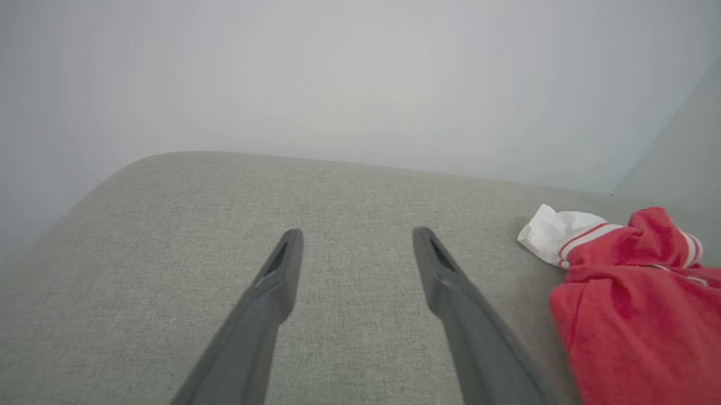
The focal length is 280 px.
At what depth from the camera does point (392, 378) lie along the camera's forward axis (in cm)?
17.7

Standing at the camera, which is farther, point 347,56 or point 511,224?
point 347,56

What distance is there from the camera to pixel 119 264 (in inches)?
8.86

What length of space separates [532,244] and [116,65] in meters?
0.668

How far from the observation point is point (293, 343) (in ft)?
0.614

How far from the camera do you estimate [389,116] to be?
54.1 cm

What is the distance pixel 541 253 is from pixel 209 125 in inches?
22.05

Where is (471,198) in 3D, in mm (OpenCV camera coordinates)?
(146, 6, 360)

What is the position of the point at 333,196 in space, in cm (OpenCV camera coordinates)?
(-3.1, 0.2, 33.0)

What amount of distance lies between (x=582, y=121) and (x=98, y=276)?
0.811 metres

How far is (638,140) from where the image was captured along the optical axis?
24.55 inches

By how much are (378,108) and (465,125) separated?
0.605 ft

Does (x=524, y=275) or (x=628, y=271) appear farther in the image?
(x=524, y=275)

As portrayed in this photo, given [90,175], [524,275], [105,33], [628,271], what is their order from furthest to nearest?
1. [90,175]
2. [105,33]
3. [524,275]
4. [628,271]

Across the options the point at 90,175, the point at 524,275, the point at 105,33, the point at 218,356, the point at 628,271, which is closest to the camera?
the point at 218,356

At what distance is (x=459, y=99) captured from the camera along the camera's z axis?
533mm

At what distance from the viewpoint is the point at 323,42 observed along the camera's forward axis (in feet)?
1.507

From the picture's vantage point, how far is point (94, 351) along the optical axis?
0.169m

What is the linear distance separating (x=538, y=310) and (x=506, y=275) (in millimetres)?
37

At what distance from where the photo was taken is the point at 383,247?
0.875ft

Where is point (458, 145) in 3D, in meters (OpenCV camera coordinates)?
(0.210, -0.105, 0.588)

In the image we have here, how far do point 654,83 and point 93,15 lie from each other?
1.047m
